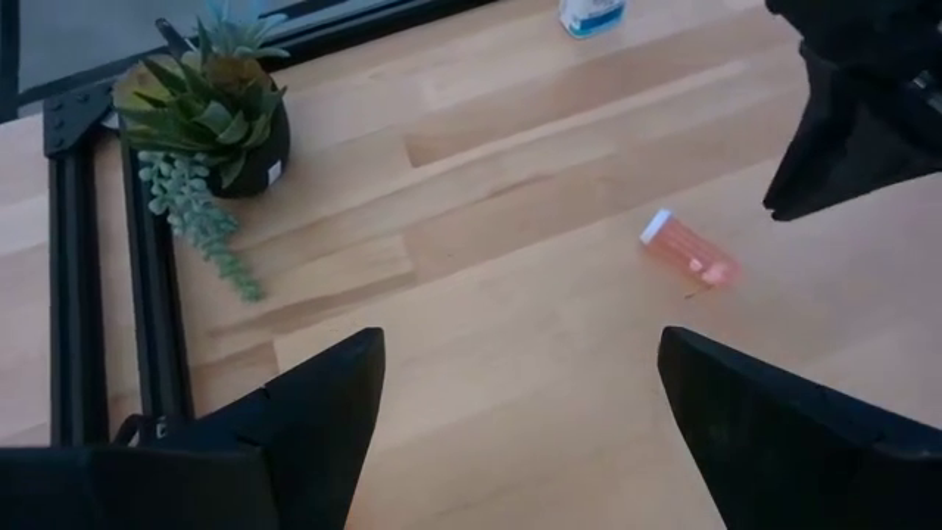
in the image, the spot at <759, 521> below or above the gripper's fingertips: below
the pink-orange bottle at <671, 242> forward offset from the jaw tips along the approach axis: 0.222 m
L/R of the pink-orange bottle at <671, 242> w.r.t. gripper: right
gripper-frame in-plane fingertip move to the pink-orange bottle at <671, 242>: 0.126 m to the right / 0.040 m down
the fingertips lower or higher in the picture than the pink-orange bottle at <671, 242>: lower
